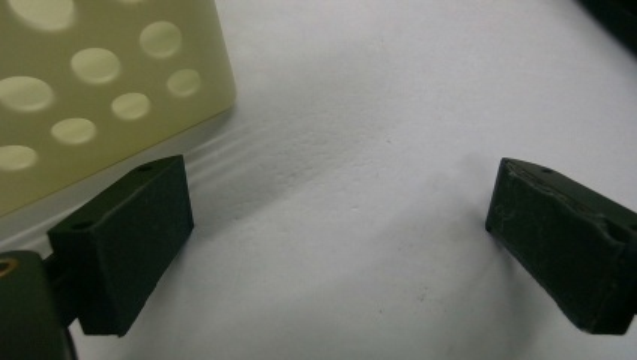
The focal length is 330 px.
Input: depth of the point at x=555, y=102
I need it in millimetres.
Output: 119
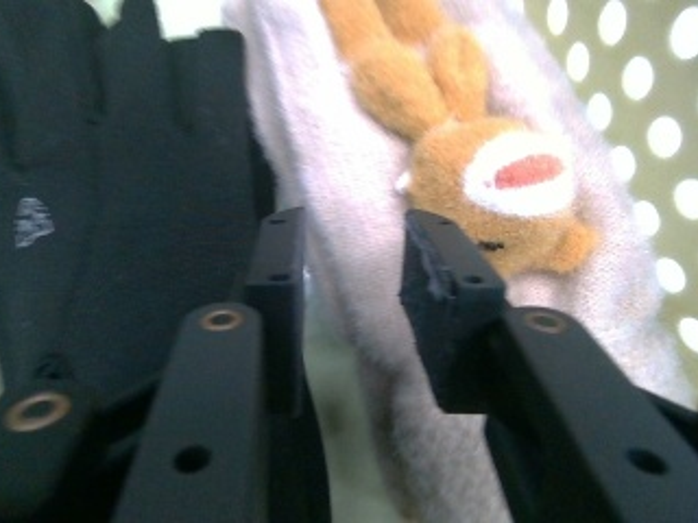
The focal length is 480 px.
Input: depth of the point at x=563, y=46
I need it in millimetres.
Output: 132
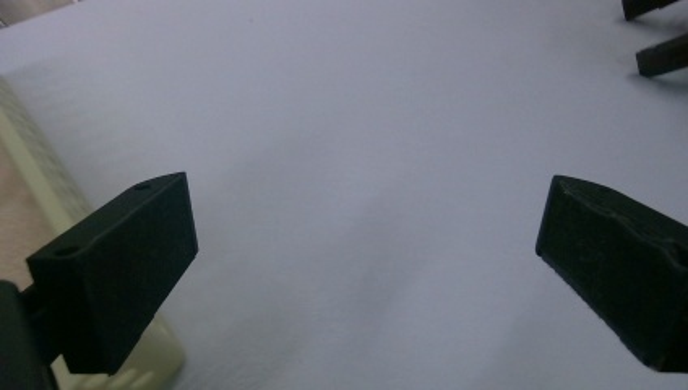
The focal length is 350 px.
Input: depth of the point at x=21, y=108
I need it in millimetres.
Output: 234
